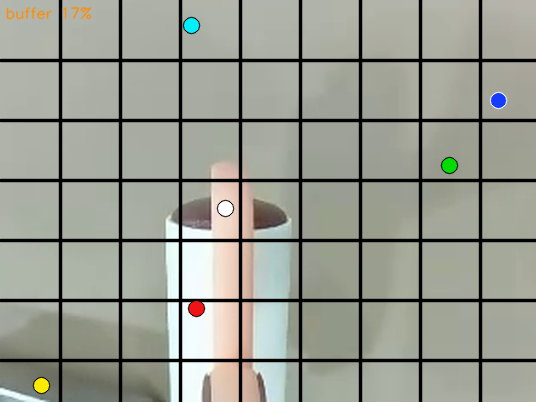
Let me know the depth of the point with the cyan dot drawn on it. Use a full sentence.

The estimated depth of the point with the cyan dot drawn on it from the camera is 30.2 centimeters.

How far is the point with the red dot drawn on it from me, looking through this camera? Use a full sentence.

The point with the red dot drawn on it appears at a camera distance of 19.3 centimeters.

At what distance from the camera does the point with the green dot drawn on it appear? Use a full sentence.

The distance from the camera to the point with the green dot drawn on it is 27.0 centimeters.

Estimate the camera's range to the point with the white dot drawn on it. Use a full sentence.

In camera coordinates, the point with the white dot drawn on it has a depth of 17.7 centimeters.

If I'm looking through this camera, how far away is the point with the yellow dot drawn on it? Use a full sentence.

The image puts the point with the yellow dot drawn on it at a depth of 32.1 centimeters.

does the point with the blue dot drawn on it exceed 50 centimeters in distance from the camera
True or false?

False

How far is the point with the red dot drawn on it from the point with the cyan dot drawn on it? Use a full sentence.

The Euclidean distance from the point with the red dot drawn on it to the point with the cyan dot drawn on it measures 16.3 centimeters.

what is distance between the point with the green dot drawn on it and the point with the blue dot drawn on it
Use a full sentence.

From the point with the green dot drawn on it to the point with the blue dot drawn on it it is 3.6 centimeters.

